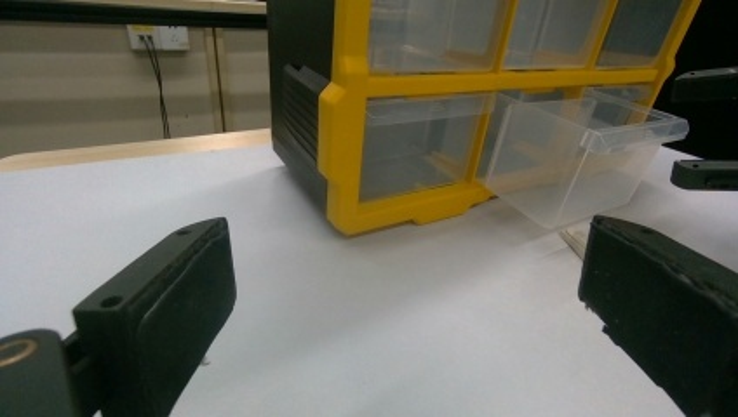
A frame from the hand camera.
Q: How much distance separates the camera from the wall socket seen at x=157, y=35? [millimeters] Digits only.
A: 1260
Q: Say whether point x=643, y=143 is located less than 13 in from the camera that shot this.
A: Yep
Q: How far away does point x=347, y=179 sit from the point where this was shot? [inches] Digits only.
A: 9.9
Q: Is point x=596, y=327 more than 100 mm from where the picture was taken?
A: Yep
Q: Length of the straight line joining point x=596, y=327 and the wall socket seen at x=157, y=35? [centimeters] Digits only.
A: 148.7
